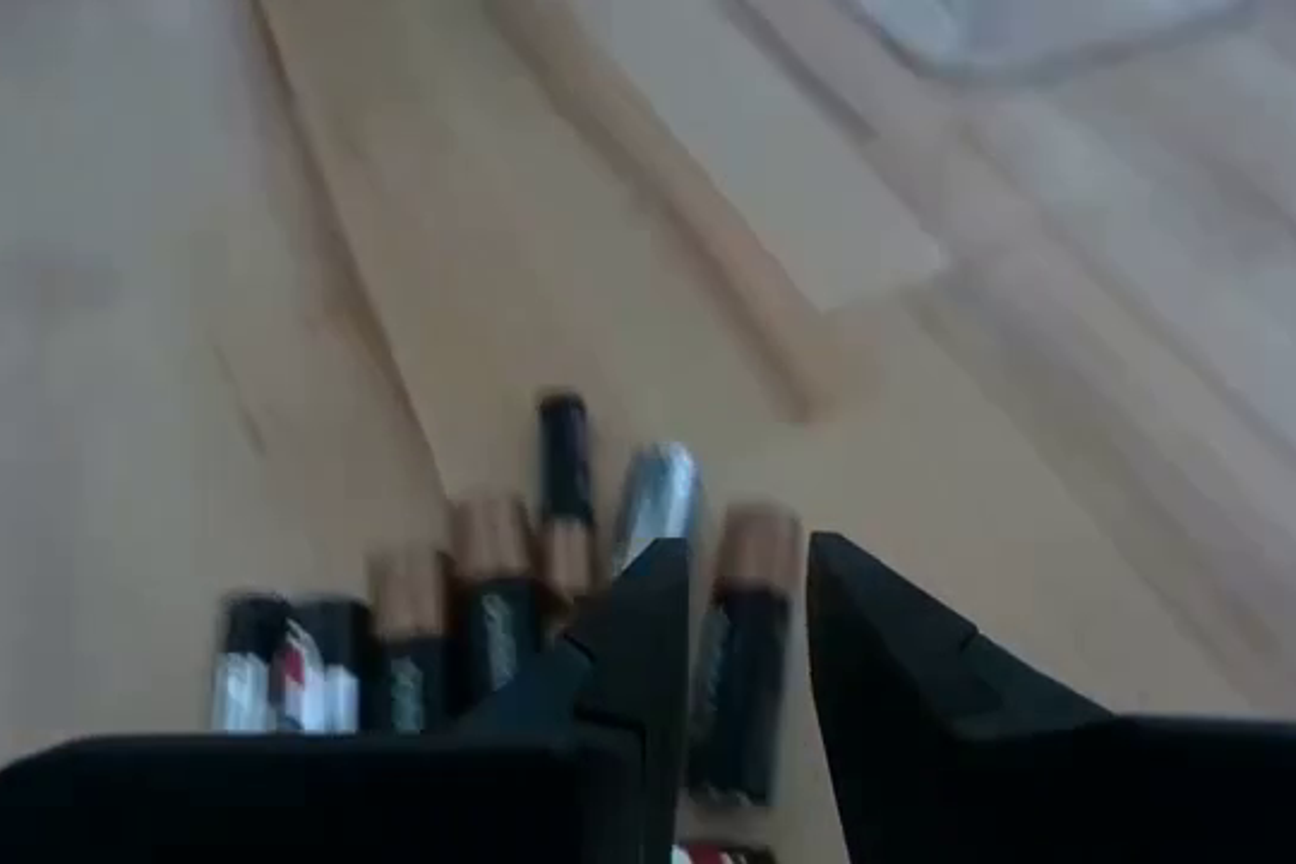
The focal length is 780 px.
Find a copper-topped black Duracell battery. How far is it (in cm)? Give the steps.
Pixel: (759, 567)
Edges: (723, 804), (765, 504)
Apparent span = sqrt((765 - 723)^2 + (804 - 504)^2) = 303 px
Actual span ≈ 5.1 cm
Distance = focal length * actual span / apparent span = 780 * 5.1 / 303 = 13.1 cm
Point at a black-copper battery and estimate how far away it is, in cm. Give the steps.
Pixel: (498, 608)
Edges: (461, 601), (535, 597)
Apparent span = sqrt((535 - 461)^2 + (601 - 597)^2) = 74 px
Actual span ≈ 1.2 cm
Distance = focal length * actual span / apparent span = 780 * 1.2 / 74 = 12.6 cm
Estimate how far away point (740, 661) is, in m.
0.125
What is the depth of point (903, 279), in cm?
18.8
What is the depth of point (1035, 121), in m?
0.227
